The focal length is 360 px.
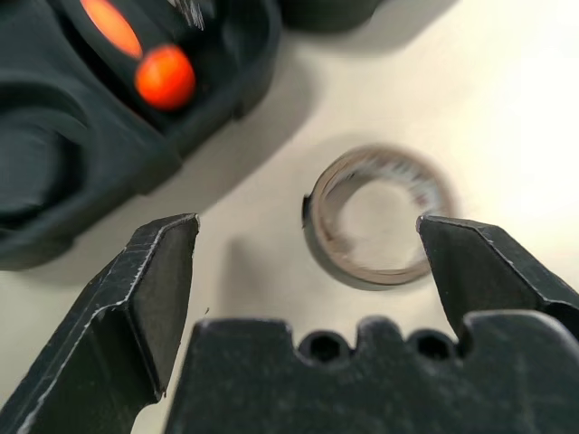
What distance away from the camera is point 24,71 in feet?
0.39

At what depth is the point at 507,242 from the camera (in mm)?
73

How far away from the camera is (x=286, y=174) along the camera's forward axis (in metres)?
0.13

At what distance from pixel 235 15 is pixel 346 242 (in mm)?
92

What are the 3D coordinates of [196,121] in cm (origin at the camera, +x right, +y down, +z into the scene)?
(-2.7, -3.0, 11.1)

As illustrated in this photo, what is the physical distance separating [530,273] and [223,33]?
125 mm

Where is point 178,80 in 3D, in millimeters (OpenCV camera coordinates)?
(-37, -47, 123)

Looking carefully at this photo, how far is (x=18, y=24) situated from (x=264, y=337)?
14.1 centimetres

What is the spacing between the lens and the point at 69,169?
112 millimetres

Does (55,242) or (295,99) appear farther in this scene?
(295,99)

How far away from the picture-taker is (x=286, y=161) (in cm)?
12.7

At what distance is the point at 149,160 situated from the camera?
107 millimetres

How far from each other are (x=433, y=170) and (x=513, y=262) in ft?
0.21

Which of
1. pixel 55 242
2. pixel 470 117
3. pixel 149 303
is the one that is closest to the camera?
pixel 149 303

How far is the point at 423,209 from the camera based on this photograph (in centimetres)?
12.2

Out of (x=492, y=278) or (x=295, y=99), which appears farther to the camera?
(x=295, y=99)

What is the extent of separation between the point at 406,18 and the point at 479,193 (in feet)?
0.26

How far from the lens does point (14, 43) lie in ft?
0.40

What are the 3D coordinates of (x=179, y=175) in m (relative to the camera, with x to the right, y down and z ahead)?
(-0.036, -0.014, 0.123)

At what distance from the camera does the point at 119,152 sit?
10.6cm

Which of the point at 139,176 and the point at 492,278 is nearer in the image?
the point at 492,278

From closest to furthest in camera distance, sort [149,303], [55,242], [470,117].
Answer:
1. [149,303]
2. [55,242]
3. [470,117]

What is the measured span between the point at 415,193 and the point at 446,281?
0.04 metres
